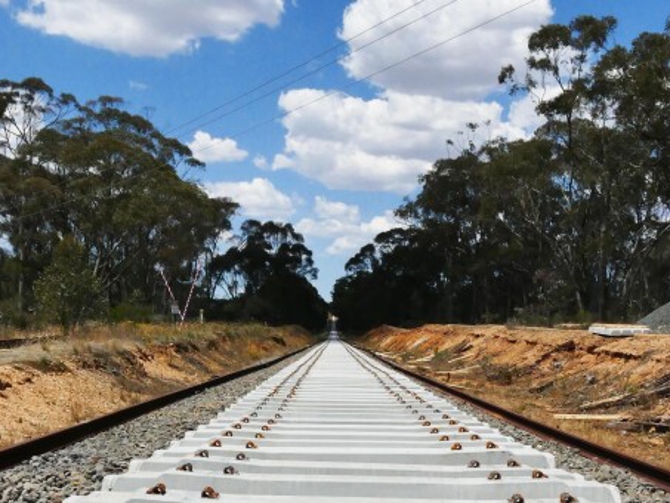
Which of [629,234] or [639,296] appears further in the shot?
[639,296]

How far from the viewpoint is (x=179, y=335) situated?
26982mm

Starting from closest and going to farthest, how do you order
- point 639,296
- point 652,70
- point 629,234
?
1. point 652,70
2. point 629,234
3. point 639,296

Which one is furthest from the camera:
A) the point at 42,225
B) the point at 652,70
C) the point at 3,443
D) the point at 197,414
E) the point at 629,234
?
the point at 42,225

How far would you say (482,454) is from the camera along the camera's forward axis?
6.00 meters

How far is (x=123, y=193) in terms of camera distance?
50.3 metres

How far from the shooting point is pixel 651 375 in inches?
511

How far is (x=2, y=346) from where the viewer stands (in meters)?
21.2

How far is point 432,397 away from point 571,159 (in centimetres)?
3625

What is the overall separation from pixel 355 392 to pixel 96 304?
62.0ft

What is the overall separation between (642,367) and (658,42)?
2911 centimetres

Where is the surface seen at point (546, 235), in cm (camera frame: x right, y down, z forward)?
(1234, -91, 4837)

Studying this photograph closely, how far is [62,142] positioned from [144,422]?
47.4 meters

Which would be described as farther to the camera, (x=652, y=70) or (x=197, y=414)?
(x=652, y=70)

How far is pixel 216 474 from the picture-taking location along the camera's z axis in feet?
16.7

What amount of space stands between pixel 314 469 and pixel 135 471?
3.80 ft

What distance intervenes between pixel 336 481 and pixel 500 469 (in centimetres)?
117

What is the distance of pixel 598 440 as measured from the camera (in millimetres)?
9008

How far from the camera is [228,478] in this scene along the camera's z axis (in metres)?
4.88

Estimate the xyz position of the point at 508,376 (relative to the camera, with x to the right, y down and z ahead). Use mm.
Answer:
(3878, 2801, 18583)

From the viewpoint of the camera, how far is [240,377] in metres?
19.4

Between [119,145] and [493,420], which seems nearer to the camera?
[493,420]

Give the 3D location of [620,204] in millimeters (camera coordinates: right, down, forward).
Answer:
(15612, -2547, 45333)
